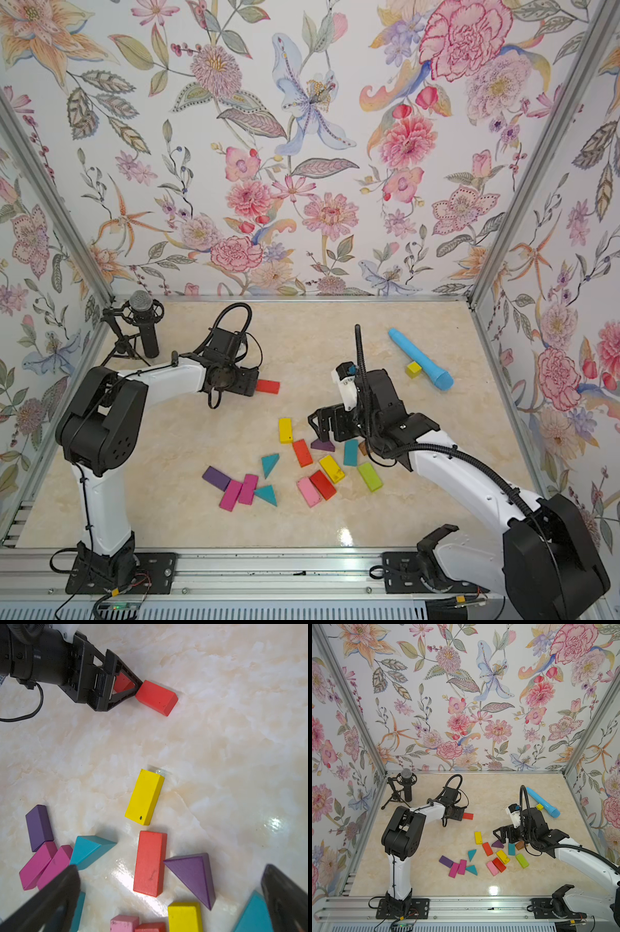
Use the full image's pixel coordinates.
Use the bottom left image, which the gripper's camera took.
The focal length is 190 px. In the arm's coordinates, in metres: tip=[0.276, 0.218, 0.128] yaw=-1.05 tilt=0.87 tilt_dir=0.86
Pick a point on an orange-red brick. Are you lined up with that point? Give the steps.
Orange-red brick: at (150, 862)
Spot straight below the gripper: (206, 862)
Error right in the picture ≈ -0.063 m
Error up in the picture ≈ -0.004 m
Picture right, in the arm's axes = (cos(yaw), sin(yaw)) = (cos(-1.05), sin(-1.05)) = (0.498, -0.867)
Picture up, in the arm's axes = (-sin(yaw), cos(yaw)) = (0.867, 0.498)
Move = error right * picture right + error up * picture up = -0.063 * (0.498, -0.867) + (-0.004) * (0.867, 0.498) = (-0.035, 0.053) m
Goal = tip + move = (0.276, 0.218) + (-0.035, 0.053) = (0.241, 0.271) m
Length of the move = sqrt((-0.035)^2 + 0.053^2) = 0.064 m
Lined up (within 0.02 m)? 0.064 >= 0.02, so no
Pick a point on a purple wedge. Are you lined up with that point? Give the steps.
Purple wedge: at (194, 877)
Spot straight below the gripper: (206, 862)
Error right in the picture ≈ -0.011 m
Error up in the picture ≈ -0.012 m
Picture right, in the arm's axes = (cos(yaw), sin(yaw)) = (cos(-1.05), sin(-1.05)) = (0.498, -0.867)
Picture up, in the arm's axes = (-sin(yaw), cos(yaw)) = (0.867, 0.498)
Move = error right * picture right + error up * picture up = -0.011 * (0.498, -0.867) + (-0.012) * (0.867, 0.498) = (-0.016, 0.004) m
Goal = tip + move = (0.276, 0.218) + (-0.016, 0.004) = (0.260, 0.222) m
Length of the move = sqrt((-0.016)^2 + 0.004^2) = 0.016 m
Lined up (within 0.02 m)? 0.016 < 0.02, so yes
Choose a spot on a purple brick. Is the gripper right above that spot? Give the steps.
Purple brick: at (39, 827)
Spot straight below the gripper: (206, 862)
Error right in the picture ≈ -0.253 m
Error up in the picture ≈ 0.035 m
Picture right, in the arm's axes = (cos(yaw), sin(yaw)) = (cos(-1.05), sin(-1.05)) = (0.498, -0.867)
Picture up, in the arm's axes = (-sin(yaw), cos(yaw)) = (0.867, 0.498)
Move = error right * picture right + error up * picture up = -0.253 * (0.498, -0.867) + 0.035 * (0.867, 0.498) = (-0.096, 0.237) m
Goal = tip + move = (0.276, 0.218) + (-0.096, 0.237) = (0.180, 0.455) m
Length of the move = sqrt((-0.096)^2 + 0.237^2) = 0.256 m
Lined up (within 0.02 m)? 0.256 >= 0.02, so no
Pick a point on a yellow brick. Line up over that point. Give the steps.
Yellow brick: at (144, 797)
Spot straight below the gripper: (206, 862)
Error right in the picture ≈ -0.074 m
Error up in the picture ≈ 0.064 m
Picture right, in the arm's axes = (cos(yaw), sin(yaw)) = (cos(-1.05), sin(-1.05)) = (0.498, -0.867)
Picture up, in the arm's axes = (-sin(yaw), cos(yaw)) = (0.867, 0.498)
Move = error right * picture right + error up * picture up = -0.074 * (0.498, -0.867) + 0.064 * (0.867, 0.498) = (0.019, 0.096) m
Goal = tip + move = (0.276, 0.218) + (0.019, 0.096) = (0.295, 0.314) m
Length of the move = sqrt(0.019^2 + 0.096^2) = 0.098 m
Lined up to begin with (within 0.02 m)? 0.098 >= 0.02, so no
